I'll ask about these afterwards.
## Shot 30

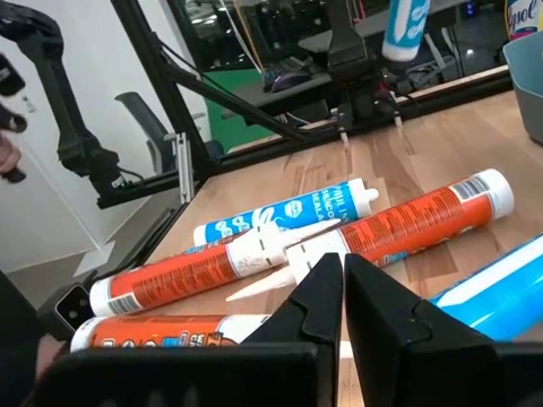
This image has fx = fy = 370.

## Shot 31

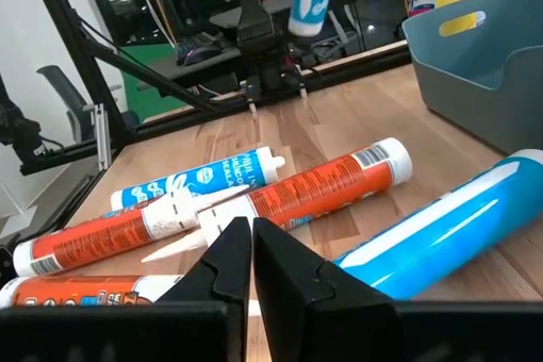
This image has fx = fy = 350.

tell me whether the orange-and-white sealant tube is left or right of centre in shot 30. left
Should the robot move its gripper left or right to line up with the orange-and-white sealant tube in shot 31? left
